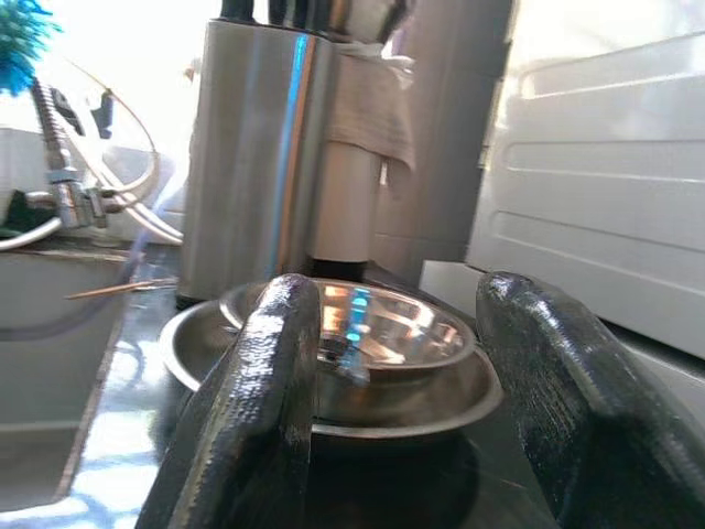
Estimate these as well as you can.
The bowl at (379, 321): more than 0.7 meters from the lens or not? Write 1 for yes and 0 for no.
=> 0
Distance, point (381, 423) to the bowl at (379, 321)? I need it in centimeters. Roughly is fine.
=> 9 centimeters
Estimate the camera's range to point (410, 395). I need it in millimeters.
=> 222 millimeters
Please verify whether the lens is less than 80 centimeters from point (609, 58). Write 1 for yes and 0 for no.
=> 1
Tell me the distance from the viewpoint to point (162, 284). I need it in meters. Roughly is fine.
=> 0.42 meters
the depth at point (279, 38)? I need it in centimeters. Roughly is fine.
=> 34 centimeters
